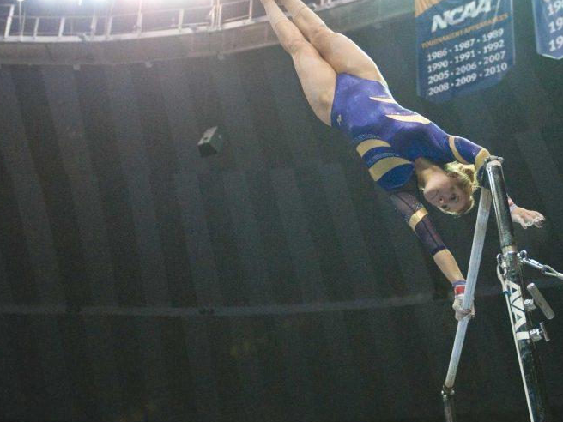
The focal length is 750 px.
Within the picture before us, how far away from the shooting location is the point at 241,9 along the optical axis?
19.9m

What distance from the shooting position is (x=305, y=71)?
575 cm

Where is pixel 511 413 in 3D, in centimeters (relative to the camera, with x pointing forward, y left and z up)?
(1790, -553, -487)

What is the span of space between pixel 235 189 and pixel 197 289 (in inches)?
109

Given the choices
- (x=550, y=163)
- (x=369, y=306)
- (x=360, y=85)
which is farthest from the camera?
(x=369, y=306)

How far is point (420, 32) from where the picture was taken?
13.3 meters

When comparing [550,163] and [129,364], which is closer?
[550,163]

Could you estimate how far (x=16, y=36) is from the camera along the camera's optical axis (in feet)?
52.7

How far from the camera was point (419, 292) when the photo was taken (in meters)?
17.0

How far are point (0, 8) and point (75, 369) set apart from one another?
31.6ft

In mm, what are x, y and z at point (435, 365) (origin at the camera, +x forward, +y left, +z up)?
(17537, -3610, -3622)

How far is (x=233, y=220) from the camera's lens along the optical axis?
17236 millimetres

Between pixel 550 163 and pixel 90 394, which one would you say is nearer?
pixel 550 163

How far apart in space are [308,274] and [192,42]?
5.85 m

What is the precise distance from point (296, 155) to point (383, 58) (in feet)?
9.48

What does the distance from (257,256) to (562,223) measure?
268 inches

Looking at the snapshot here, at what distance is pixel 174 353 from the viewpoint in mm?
18893

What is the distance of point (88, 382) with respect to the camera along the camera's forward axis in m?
19.5

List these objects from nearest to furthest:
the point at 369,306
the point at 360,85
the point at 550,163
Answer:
the point at 360,85 < the point at 550,163 < the point at 369,306

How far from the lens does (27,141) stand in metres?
17.3

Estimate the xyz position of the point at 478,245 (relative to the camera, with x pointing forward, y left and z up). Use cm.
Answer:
(459, -122, -22)

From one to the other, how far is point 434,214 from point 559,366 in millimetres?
4588

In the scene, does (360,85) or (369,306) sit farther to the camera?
(369,306)
